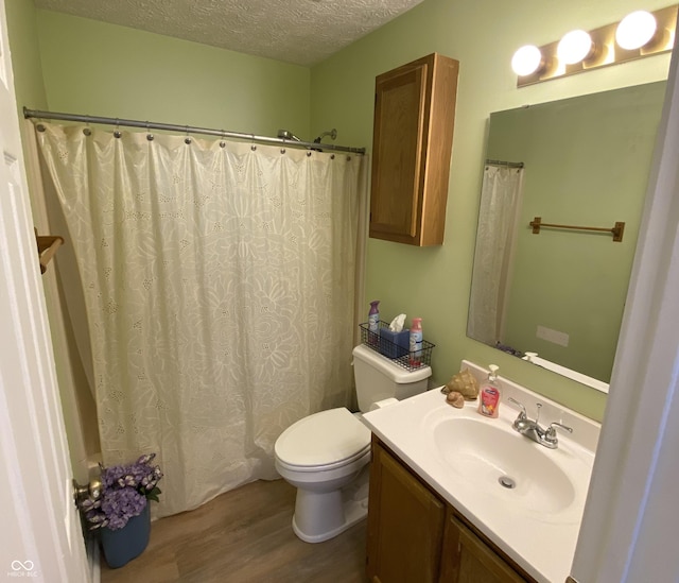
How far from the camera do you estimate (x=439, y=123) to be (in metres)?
1.50

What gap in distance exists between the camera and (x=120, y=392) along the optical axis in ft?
5.71

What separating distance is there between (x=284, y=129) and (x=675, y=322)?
247cm

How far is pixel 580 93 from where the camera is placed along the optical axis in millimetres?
1169

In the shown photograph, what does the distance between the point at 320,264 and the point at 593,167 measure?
1.34 metres

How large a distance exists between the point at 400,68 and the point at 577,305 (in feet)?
3.71

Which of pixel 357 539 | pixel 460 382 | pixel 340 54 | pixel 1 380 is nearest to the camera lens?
pixel 1 380

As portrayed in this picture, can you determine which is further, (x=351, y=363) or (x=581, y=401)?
(x=351, y=363)

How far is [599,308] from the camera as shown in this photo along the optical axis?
1.17 m

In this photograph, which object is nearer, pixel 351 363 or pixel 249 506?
pixel 249 506

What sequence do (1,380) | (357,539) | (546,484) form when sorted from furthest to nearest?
(357,539) > (546,484) > (1,380)

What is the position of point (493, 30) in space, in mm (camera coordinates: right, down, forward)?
(565, -955, 1374)

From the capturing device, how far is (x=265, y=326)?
6.66 feet

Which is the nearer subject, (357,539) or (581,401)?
(581,401)

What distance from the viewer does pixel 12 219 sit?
498 mm

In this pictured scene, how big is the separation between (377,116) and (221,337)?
1.30m

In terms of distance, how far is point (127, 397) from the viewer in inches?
69.4

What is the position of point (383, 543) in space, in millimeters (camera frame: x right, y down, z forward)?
(161, 917, 1370)

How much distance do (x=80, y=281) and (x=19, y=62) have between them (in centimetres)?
82

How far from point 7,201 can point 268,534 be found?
1.86 meters

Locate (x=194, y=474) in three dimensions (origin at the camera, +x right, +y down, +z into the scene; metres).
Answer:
(-0.76, 0.95, 1.96)

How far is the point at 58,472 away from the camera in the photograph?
65 cm

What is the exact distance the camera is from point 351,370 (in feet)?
7.86
